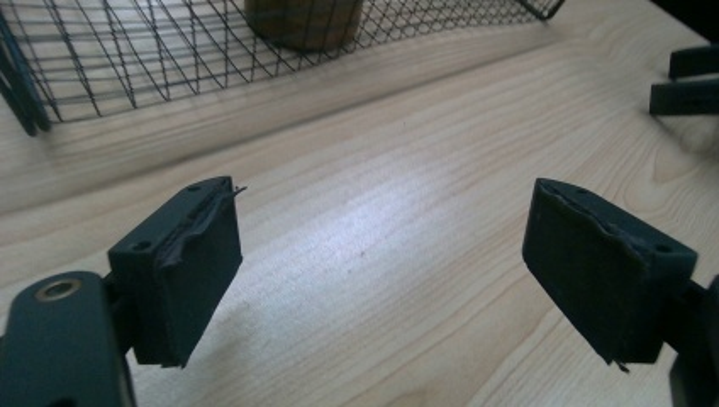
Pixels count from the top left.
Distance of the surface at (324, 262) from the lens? 148 mm
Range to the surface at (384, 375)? 131 mm
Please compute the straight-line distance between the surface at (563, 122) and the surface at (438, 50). 98 mm
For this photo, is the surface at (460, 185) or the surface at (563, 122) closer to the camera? the surface at (460, 185)
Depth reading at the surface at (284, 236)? 149 mm
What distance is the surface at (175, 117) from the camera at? 167 mm
